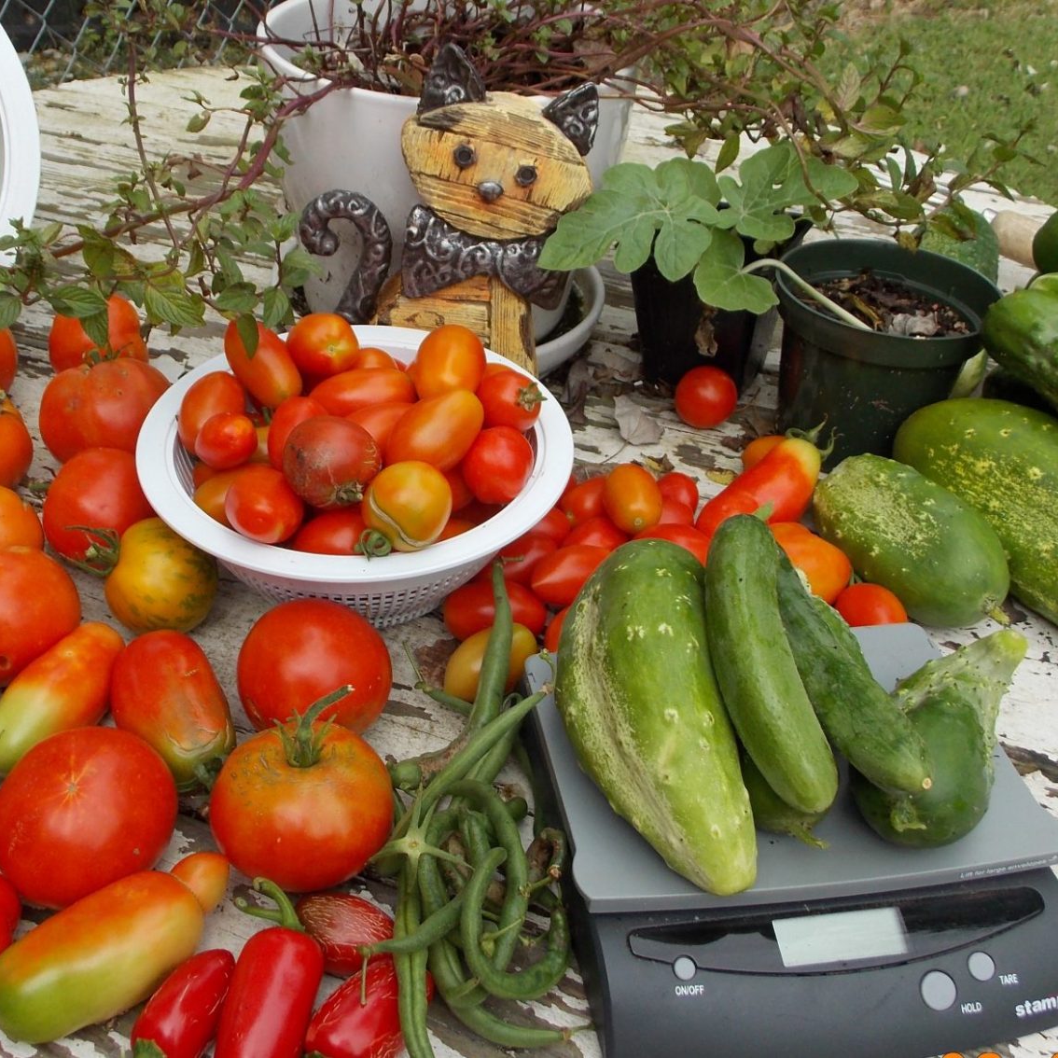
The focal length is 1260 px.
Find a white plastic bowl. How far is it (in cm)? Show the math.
Pixel: (351, 575)
Endpoints: (147, 501), (535, 523)
Size in the image = √((535 − 147)² + (523 − 501)²) = 389 px
Physical size ≈ 18.6 cm
Distance = focal length × physical size / size in the image = 1260 × 18.6 / 389 = 60.2 cm
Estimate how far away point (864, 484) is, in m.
0.696
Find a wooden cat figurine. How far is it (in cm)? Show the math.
Pixel: (467, 211)
Endpoints: (396, 322), (585, 86)
Size in the image = √((585 − 396)² + (322 − 86)²) = 302 px
Physical size ≈ 17.0 cm
Distance = focal length × physical size / size in the image = 1260 × 17.0 / 302 = 70.9 cm
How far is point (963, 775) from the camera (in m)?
0.485
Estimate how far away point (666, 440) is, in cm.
81.3
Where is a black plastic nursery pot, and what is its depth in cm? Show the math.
Pixel: (870, 358)
Endpoints: (801, 429), (939, 256)
Size in the image = √((939 − 801)² + (429 − 256)²) = 221 px
Physical size ≈ 13.1 cm
Distance = focal length × physical size / size in the image = 1260 × 13.1 / 221 = 74.7 cm
